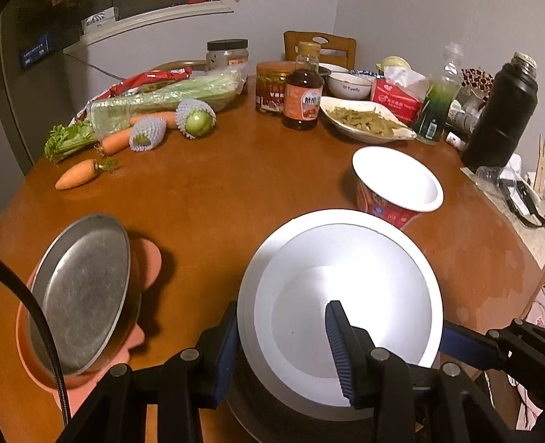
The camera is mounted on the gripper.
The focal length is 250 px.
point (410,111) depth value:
44.1 cm.
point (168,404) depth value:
5.0 cm.
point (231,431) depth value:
12.2 cm.
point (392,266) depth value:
13.3 cm.
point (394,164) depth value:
26.1 cm.
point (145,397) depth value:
5.9 cm.
